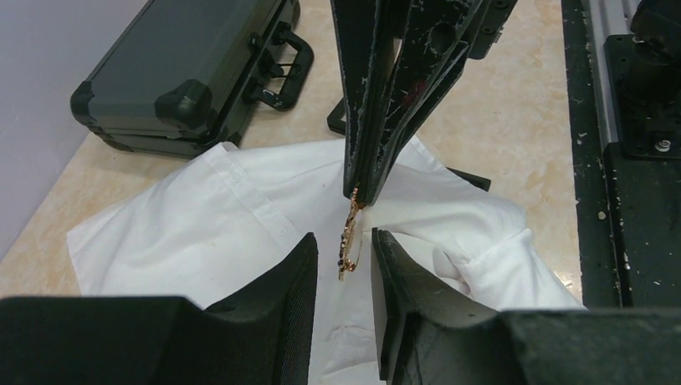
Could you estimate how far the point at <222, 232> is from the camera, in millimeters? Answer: 438 mm.
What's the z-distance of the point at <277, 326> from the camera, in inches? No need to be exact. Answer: 3 in.
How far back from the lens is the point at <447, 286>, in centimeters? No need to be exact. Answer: 9 cm.
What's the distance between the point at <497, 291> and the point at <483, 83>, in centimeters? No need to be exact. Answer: 36 cm.
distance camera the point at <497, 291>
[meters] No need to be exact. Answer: 0.22 m.
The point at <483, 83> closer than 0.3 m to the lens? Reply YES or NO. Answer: NO.
